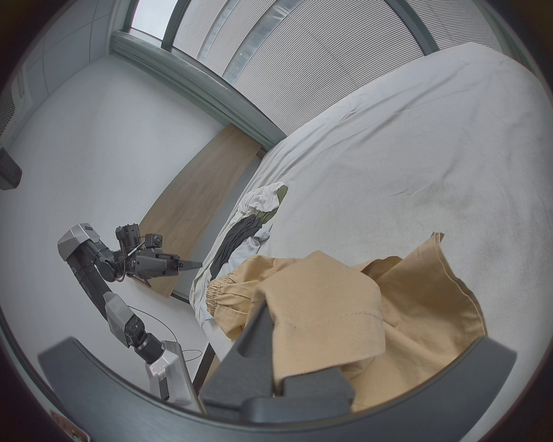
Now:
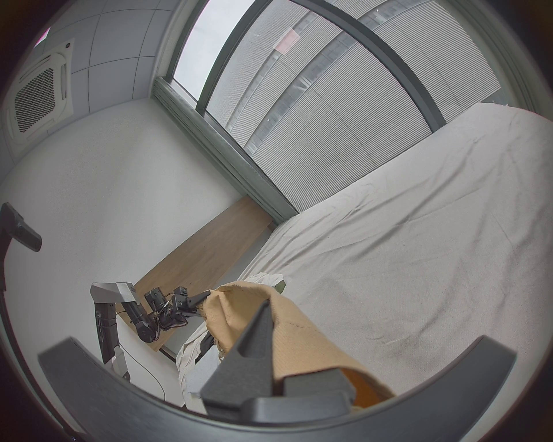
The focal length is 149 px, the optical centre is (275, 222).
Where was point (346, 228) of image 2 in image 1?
[343, 127]
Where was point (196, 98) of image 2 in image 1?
[160, 38]
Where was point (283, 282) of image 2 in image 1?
[285, 186]
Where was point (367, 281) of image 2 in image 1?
[375, 155]
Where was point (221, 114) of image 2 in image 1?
[190, 46]
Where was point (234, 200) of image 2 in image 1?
[218, 131]
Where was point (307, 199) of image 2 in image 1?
[296, 122]
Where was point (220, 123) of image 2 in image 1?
[191, 56]
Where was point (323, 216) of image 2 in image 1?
[317, 127]
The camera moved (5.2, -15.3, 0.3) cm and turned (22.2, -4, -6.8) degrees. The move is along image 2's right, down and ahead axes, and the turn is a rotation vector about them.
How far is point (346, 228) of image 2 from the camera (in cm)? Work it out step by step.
Match in image 1: (343, 127)
Lens distortion: too large to triangulate
Estimated depth ≈ 57.5 cm
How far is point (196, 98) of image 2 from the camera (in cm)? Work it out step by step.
Match in image 1: (160, 38)
Lens distortion: too large to triangulate
Estimated depth ≈ 132.9 cm
